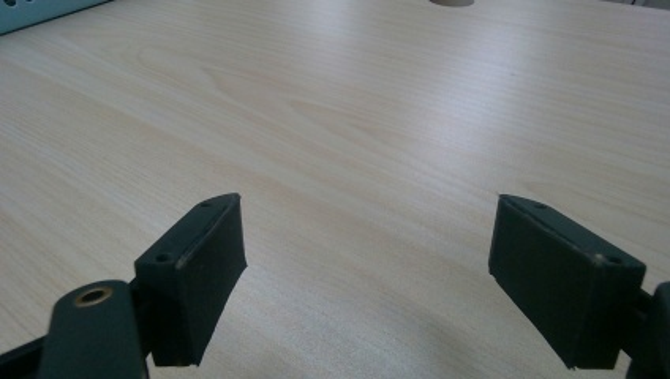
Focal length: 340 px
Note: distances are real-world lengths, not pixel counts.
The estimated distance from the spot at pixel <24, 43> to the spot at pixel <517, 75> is sixteen inches.
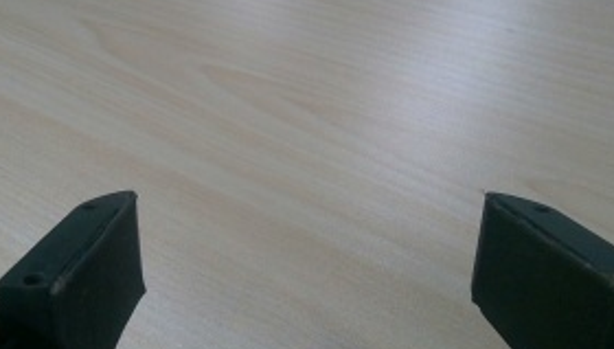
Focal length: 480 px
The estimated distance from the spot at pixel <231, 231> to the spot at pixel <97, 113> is three inches.
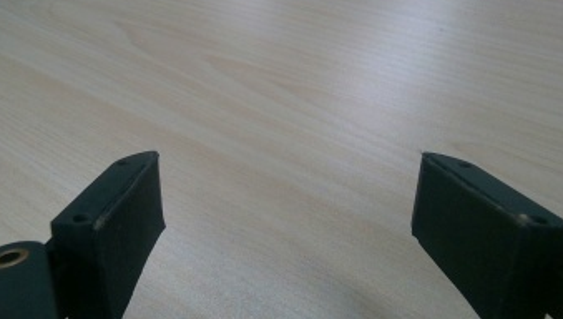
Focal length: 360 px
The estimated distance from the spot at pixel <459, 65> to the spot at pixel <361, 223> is six inches.
